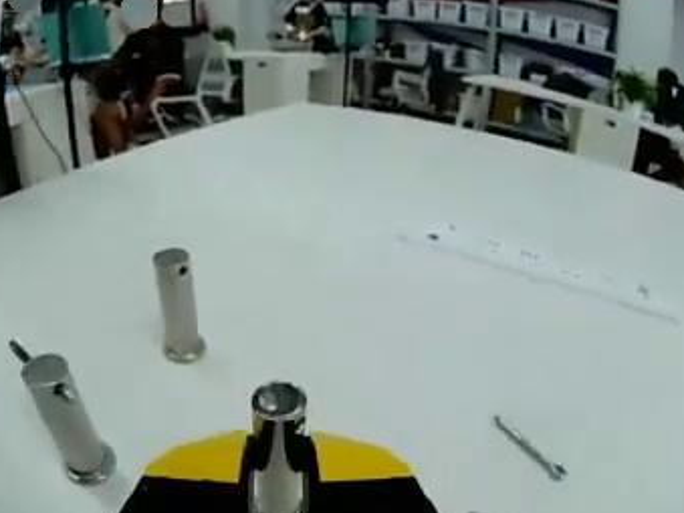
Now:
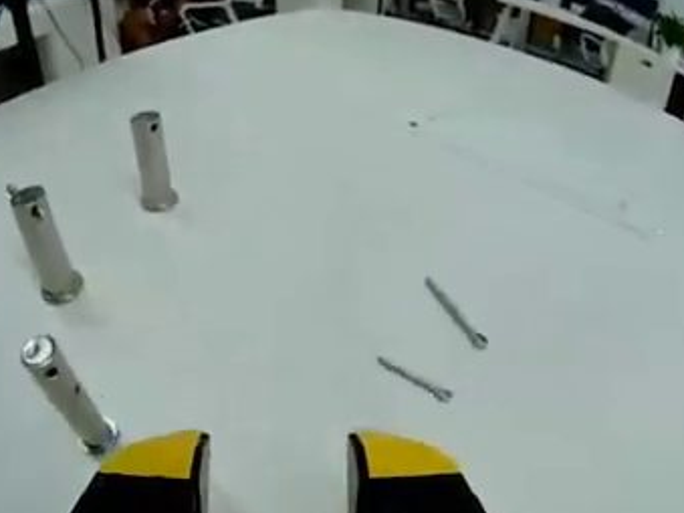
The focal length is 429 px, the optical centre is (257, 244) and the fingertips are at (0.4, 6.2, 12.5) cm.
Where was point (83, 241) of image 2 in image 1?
[106, 402]
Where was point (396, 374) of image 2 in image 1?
out of view
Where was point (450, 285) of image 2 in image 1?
[516, 419]
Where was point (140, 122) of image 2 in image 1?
[165, 262]
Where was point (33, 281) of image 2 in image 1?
[53, 453]
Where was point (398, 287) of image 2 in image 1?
[464, 430]
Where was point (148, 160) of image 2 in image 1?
[174, 306]
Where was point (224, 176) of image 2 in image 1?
[251, 315]
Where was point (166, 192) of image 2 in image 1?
[193, 341]
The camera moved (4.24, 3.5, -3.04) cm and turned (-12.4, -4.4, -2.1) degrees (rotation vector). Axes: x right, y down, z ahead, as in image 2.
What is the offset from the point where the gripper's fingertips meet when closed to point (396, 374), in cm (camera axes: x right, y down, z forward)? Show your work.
Same point in image 1: out of view, so can't triangulate
Depth ≈ 17.9 cm
Right of the camera ≈ 6.2 cm
Down from the camera ≈ 5.8 cm
From the fingertips = (right, down, depth) - fingertips = (6.2, 5.8, 17.9) - (0.4, 6.2, 12.5) = (5.8, -0.4, 5.4) cm
Between the fingers? no
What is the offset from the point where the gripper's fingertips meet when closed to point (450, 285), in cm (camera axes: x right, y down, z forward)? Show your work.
Same point in image 1: (516, 419)
Lens distortion: too large to triangulate
Depth ≈ 22.0 cm
Right of the camera ≈ 10.7 cm
Down from the camera ≈ 2.3 cm
From the fingertips = (right, down, depth) - fingertips = (10.7, 2.3, 22.0) - (0.4, 6.2, 12.5) = (10.3, -3.9, 9.5) cm
Between the fingers? no
